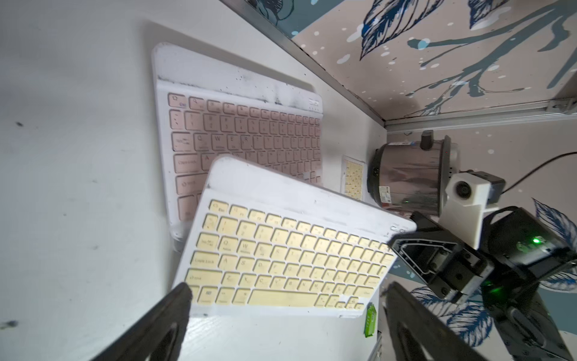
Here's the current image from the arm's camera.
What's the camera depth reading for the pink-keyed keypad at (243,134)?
Somewhere near 22.2 centimeters.

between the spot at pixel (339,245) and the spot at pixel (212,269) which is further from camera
I think the spot at pixel (339,245).

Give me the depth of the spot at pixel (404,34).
Depth: 32.8 centimeters.

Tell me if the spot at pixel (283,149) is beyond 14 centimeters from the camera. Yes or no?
yes

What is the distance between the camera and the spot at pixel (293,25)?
Looks like 30.4 centimeters.

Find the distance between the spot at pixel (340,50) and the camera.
I'd estimate 36.5 centimeters.

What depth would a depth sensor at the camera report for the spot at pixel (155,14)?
Roughly 16.6 centimeters.

